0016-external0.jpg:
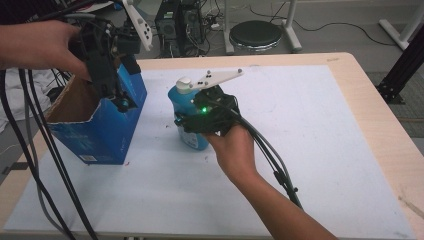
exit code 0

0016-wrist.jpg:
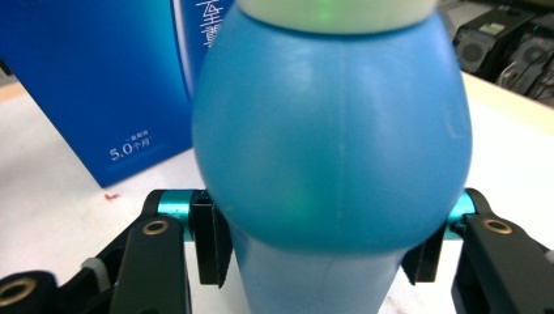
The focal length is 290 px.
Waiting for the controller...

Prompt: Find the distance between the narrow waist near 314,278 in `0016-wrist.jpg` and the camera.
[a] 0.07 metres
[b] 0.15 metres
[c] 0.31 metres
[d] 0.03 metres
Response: a

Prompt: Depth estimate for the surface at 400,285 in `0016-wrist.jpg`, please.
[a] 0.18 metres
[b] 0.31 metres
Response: a

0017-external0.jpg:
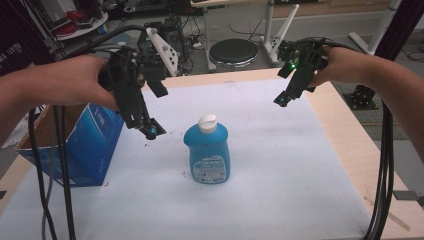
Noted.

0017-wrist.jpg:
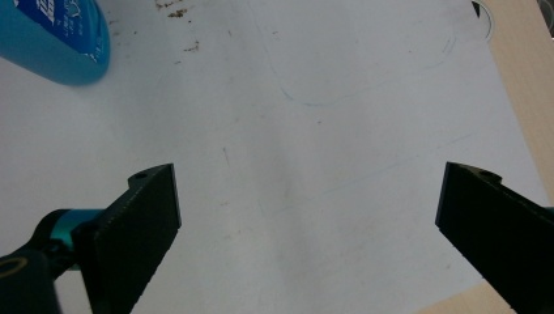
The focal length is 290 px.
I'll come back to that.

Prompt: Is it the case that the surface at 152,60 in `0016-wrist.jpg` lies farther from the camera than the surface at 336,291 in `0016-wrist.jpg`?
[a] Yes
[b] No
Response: a

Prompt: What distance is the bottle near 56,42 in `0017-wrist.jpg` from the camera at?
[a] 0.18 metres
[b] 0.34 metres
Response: a

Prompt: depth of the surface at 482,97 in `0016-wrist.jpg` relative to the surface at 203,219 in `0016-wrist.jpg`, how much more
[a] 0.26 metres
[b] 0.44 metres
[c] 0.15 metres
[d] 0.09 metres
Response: a

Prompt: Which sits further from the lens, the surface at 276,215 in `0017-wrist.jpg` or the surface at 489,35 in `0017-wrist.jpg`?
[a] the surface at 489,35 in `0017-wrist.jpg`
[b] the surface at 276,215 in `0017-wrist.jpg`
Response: a

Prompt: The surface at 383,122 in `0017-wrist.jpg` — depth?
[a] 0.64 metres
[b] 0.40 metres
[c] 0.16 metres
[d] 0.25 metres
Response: d

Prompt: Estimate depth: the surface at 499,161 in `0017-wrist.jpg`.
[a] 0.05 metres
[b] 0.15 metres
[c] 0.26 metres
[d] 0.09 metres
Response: c

